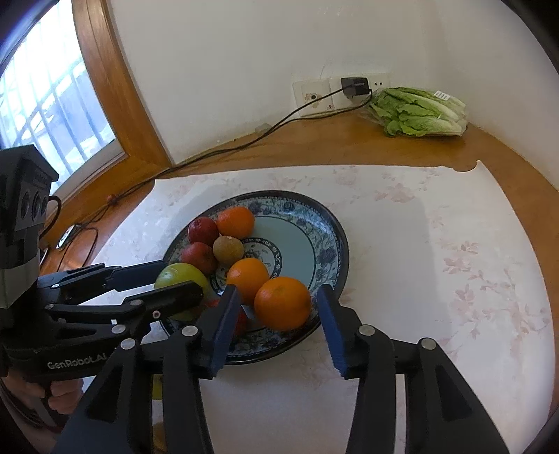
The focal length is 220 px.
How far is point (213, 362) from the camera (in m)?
0.07
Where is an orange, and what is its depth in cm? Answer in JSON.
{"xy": [282, 301], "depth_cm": 12.1}
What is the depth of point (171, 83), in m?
0.34
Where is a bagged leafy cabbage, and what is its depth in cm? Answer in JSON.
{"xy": [406, 111], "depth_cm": 29.2}
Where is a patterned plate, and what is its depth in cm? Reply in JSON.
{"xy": [297, 238], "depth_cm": 19.4}
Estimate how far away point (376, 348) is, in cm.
6.6
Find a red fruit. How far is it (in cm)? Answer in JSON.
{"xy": [202, 229], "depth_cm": 19.2}
